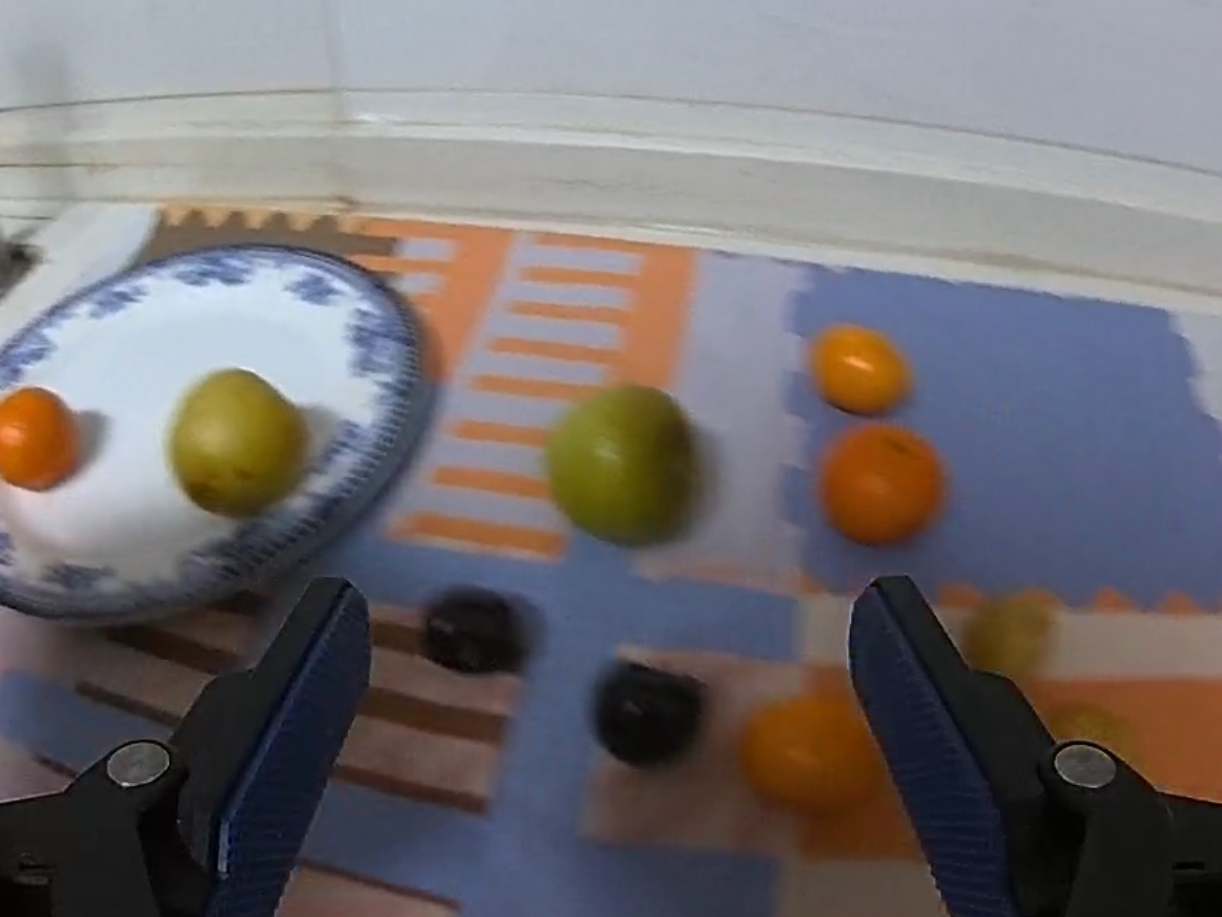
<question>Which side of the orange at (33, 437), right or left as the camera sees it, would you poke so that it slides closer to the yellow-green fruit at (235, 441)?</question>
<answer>left</answer>
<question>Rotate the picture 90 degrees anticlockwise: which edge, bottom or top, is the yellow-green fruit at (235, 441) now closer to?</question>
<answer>bottom</answer>
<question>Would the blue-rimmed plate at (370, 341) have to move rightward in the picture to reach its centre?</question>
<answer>yes</answer>
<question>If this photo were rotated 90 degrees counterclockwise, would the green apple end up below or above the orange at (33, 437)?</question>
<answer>above</answer>
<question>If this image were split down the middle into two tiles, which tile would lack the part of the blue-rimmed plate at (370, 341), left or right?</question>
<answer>right</answer>
